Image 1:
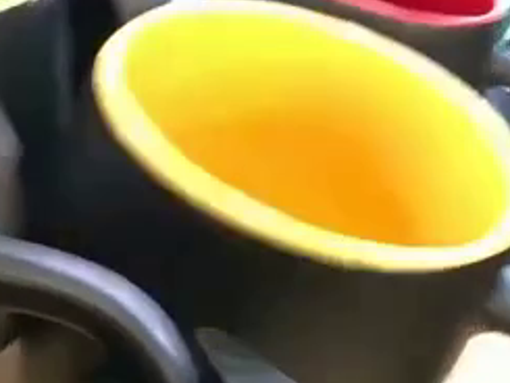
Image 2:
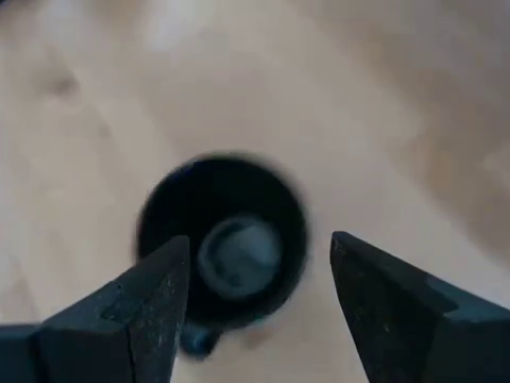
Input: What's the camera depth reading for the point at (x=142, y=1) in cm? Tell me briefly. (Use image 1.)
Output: Looks like 20.9cm.
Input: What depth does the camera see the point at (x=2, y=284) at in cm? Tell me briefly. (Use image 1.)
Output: The camera is 8.1cm from the point at (x=2, y=284).
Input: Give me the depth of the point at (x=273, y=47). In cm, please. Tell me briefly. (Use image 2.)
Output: Estimated at 35.5cm.
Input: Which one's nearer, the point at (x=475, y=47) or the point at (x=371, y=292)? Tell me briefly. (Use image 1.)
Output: Pretty sure it's the point at (x=371, y=292).
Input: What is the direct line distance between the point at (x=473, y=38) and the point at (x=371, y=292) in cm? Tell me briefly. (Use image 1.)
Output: I get 12.6cm.
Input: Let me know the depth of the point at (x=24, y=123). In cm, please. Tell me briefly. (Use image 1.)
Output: About 14.8cm.
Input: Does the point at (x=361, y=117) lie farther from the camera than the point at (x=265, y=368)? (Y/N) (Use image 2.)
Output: Y
